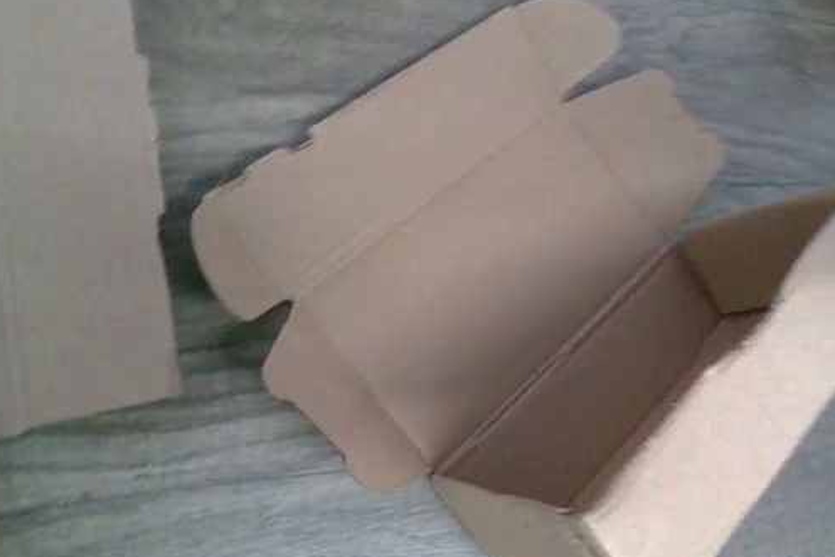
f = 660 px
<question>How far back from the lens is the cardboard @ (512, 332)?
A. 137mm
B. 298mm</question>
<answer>B</answer>
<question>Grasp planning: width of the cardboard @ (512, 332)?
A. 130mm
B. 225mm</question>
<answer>B</answer>
